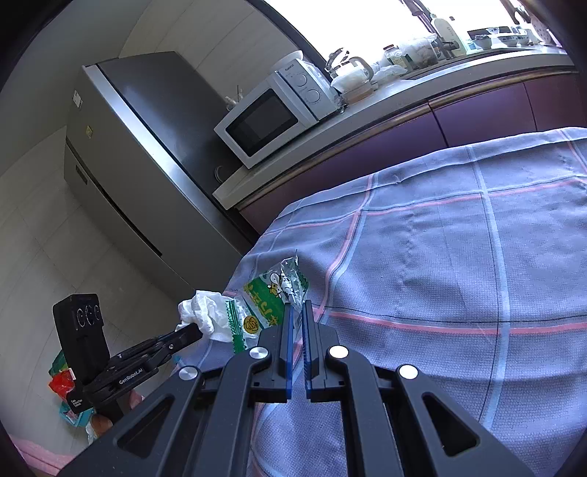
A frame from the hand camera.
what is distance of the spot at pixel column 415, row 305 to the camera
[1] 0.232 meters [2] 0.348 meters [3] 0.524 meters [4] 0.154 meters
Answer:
4
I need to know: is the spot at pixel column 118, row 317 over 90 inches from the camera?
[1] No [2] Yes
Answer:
1
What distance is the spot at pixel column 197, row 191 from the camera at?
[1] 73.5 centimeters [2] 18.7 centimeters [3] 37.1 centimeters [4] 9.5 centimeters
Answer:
1
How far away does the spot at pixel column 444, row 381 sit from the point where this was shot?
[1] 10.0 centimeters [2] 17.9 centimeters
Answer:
1
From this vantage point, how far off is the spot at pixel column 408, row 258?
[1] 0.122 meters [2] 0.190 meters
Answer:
2
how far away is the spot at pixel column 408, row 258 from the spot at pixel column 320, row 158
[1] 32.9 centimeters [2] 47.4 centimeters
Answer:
2
